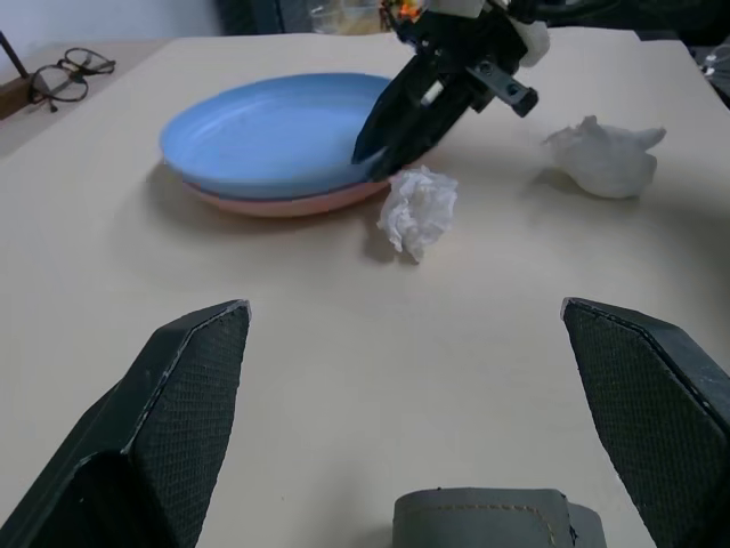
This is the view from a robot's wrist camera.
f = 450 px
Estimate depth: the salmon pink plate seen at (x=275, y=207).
Approximately 10.5 inches.

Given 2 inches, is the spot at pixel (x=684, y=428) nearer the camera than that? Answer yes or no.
No.

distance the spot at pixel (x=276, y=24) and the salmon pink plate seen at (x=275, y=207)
Approximately 33.7 inches.

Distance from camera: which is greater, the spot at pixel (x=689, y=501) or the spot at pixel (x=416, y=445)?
The spot at pixel (x=416, y=445).

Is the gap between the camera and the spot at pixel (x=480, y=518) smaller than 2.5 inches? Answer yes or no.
No.

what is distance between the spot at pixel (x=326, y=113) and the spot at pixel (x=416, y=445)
Approximately 11.8 inches.

